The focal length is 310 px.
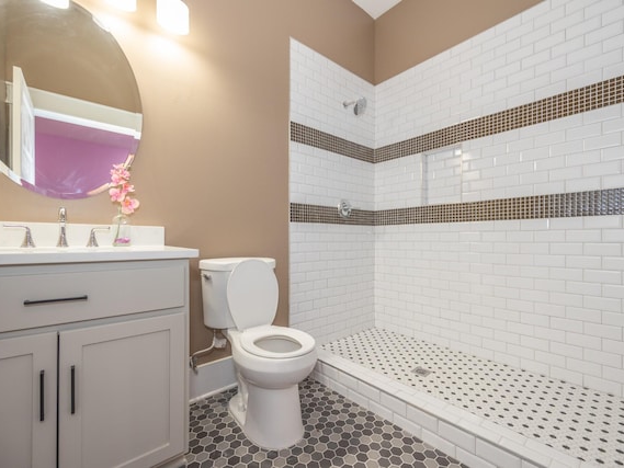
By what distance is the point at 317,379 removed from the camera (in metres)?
2.06

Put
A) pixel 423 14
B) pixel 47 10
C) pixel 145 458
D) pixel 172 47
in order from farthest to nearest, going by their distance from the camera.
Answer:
pixel 423 14 > pixel 172 47 > pixel 47 10 > pixel 145 458

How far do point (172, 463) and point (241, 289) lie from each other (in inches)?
31.2

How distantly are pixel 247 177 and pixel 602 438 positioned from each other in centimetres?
225

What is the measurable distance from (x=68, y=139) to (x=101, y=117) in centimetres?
19

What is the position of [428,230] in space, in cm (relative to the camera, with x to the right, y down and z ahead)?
(95, -3, 249)

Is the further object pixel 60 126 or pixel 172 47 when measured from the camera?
pixel 172 47

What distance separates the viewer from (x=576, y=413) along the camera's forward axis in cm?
150

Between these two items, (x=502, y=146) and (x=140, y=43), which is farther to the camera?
(x=502, y=146)

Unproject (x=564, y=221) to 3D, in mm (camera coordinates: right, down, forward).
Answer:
(1515, -72, 1814)

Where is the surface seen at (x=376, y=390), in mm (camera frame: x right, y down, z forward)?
(363, 876, 1712)

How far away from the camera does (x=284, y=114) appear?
2252mm

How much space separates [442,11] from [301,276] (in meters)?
2.34

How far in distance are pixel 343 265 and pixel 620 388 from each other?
181 centimetres

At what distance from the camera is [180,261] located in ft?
4.26

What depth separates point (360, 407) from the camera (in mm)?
1771

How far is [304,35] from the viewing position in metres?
2.38

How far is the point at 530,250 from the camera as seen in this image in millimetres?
1947

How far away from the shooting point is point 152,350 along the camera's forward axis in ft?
3.99

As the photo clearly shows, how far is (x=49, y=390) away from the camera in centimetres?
101

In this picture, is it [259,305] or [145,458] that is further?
[259,305]

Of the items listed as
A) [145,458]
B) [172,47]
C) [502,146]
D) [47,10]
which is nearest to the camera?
[145,458]

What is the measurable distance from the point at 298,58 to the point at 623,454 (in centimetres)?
285
